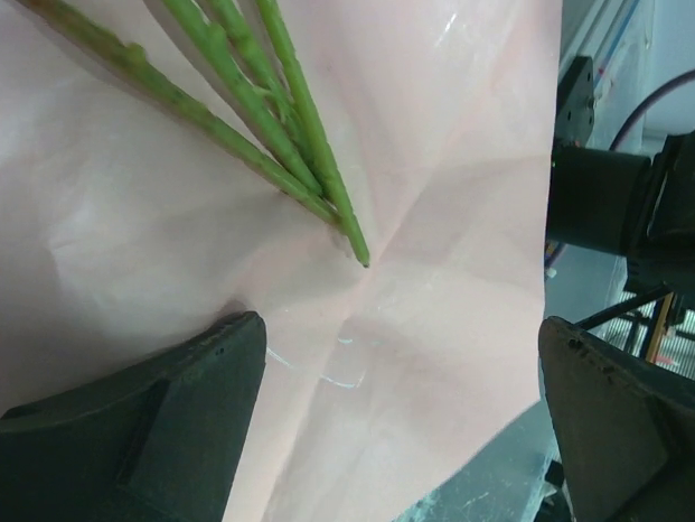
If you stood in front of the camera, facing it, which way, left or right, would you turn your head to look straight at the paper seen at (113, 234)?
Right.
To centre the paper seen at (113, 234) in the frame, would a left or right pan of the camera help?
Left.
